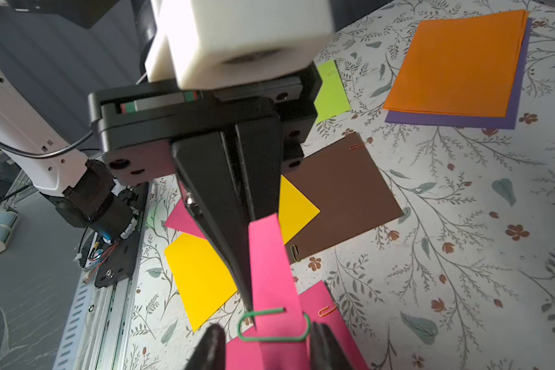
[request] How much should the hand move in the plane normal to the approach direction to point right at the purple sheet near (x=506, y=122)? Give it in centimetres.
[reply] Right: 27.5 cm / down: 4.0 cm.
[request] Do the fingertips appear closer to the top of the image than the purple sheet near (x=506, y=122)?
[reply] No.
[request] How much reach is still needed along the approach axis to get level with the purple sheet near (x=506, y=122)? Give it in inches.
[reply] 11.5 in.
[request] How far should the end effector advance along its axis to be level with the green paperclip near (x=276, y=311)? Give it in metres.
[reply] 0.006 m.
